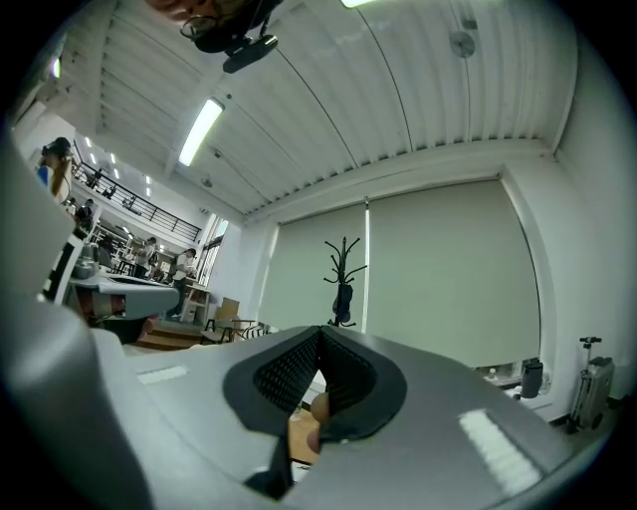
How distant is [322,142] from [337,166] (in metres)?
0.396

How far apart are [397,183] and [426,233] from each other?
697 mm

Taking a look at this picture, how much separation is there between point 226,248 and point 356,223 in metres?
3.346

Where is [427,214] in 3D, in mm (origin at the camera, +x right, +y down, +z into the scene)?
(1137, -419, 1403)

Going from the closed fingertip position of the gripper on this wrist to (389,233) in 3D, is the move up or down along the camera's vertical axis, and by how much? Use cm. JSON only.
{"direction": "up", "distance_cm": 27.5}

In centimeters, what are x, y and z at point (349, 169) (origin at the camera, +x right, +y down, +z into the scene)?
(37.8, -112.5, 185.6)

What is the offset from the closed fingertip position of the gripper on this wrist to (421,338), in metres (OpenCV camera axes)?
(0.866, 0.676, 0.953)

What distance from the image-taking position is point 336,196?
2054 mm

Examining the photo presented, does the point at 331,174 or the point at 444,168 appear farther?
the point at 331,174

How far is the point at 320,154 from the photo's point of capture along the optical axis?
5.542 ft

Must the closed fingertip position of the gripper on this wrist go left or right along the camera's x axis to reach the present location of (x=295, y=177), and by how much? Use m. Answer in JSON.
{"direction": "left", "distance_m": 0.393}

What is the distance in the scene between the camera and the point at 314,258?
204.2 centimetres

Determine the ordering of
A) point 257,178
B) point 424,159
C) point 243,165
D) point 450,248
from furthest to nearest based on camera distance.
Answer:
point 257,178
point 243,165
point 424,159
point 450,248

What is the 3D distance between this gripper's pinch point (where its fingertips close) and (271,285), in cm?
240.7

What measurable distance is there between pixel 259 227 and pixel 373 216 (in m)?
2.190

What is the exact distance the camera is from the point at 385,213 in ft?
5.550

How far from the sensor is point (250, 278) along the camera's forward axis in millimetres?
2392

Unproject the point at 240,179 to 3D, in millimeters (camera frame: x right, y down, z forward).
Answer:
(-1358, -1234, 2196)

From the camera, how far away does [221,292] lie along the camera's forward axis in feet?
9.364

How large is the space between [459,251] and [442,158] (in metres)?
1.001

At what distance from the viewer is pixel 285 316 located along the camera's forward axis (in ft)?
6.399

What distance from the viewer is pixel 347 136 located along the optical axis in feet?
4.643

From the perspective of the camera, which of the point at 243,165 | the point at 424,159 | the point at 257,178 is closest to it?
the point at 424,159

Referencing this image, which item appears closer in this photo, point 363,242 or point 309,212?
point 363,242

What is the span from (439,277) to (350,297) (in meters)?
0.868

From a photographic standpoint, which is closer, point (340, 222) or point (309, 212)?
point (340, 222)

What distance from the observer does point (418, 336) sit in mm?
1080
